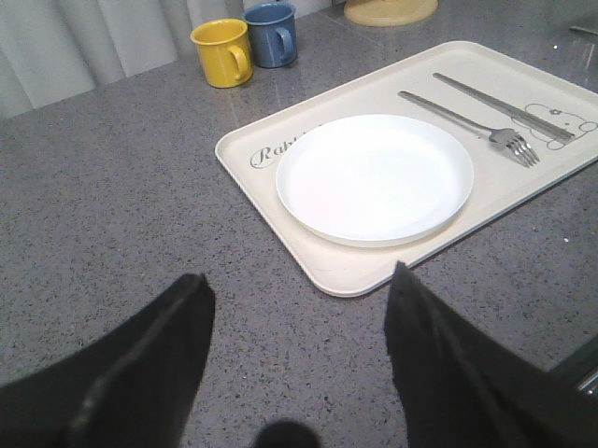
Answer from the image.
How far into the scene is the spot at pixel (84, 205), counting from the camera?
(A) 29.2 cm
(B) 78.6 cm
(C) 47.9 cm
(C)
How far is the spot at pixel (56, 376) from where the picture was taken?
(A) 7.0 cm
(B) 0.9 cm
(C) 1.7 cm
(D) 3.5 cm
(A)
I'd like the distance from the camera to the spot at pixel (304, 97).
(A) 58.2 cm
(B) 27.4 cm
(A)
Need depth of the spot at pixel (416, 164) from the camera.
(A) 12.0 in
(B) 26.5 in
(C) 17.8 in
(C)
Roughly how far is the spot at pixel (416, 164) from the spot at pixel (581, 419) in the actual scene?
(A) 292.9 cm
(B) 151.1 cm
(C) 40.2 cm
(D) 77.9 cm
(C)
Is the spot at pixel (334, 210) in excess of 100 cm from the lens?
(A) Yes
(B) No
(B)
